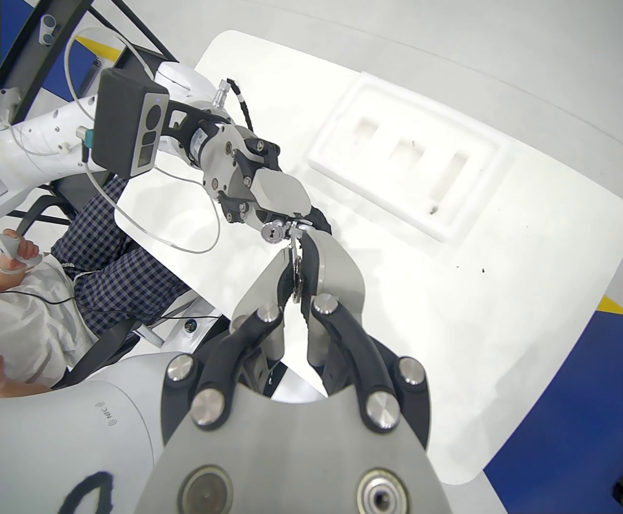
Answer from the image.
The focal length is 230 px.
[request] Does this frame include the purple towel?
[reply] No
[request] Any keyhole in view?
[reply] Yes
